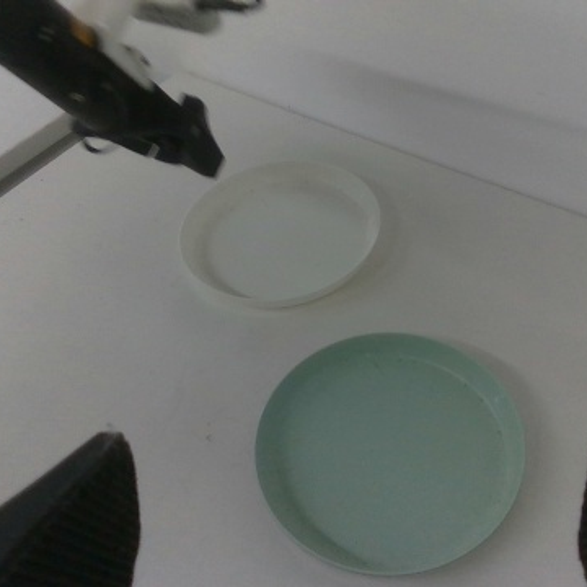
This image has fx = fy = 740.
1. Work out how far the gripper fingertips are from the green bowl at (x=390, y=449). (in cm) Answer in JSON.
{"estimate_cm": 42}
